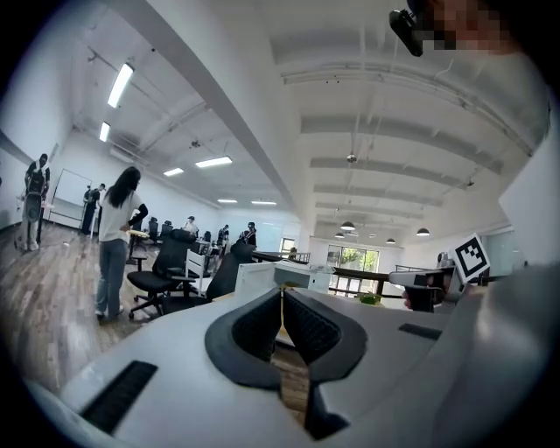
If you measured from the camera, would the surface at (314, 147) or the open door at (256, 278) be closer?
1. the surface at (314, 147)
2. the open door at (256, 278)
2. the open door at (256, 278)
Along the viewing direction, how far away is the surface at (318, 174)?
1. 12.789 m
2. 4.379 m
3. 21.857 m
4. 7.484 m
2. 4.379 m
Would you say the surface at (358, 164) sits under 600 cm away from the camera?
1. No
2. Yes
2. Yes
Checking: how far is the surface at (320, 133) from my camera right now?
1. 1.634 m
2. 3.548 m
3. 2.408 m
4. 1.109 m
3. 2.408 m
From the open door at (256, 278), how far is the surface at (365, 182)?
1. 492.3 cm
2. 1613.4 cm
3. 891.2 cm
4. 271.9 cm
1. 492.3 cm
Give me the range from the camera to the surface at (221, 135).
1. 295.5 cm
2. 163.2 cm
1. 295.5 cm
